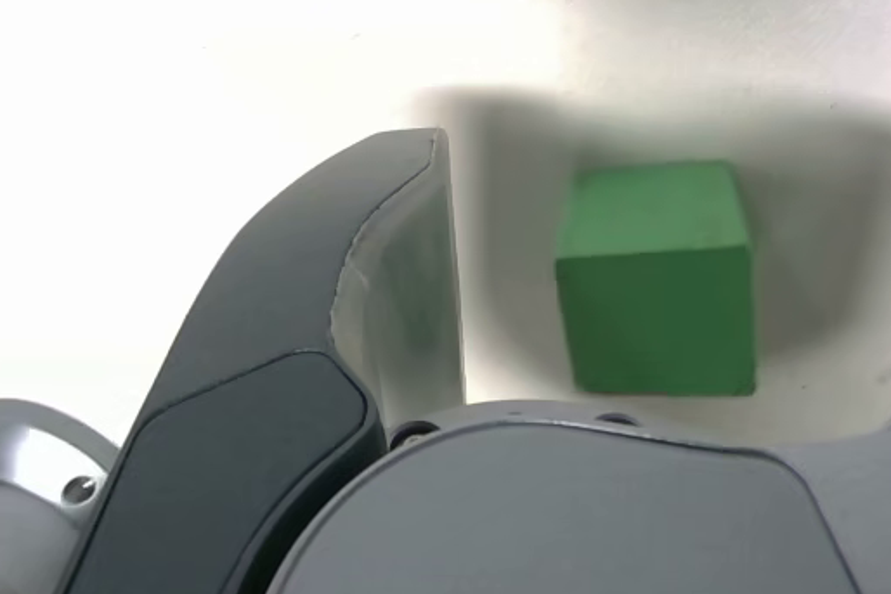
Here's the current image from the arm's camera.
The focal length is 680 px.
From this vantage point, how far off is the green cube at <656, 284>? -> 14.3 cm.
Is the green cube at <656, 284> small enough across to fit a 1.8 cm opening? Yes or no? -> No.
